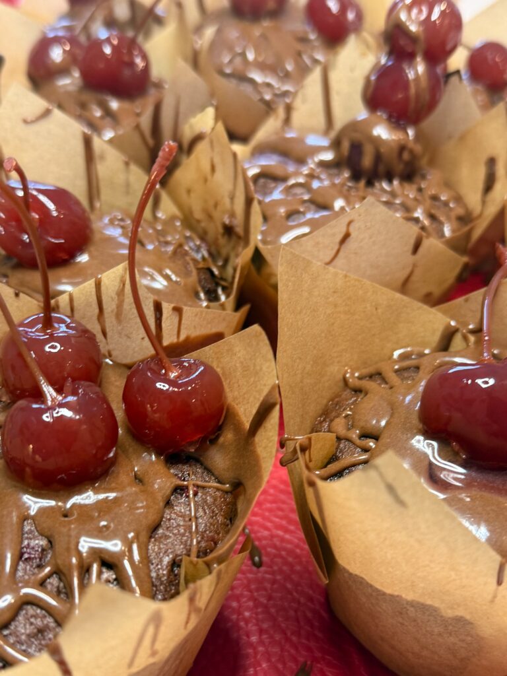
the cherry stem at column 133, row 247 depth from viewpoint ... 0.24 metres
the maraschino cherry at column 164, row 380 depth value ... 0.24 metres
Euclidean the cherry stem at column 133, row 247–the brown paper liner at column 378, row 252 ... 0.08 metres
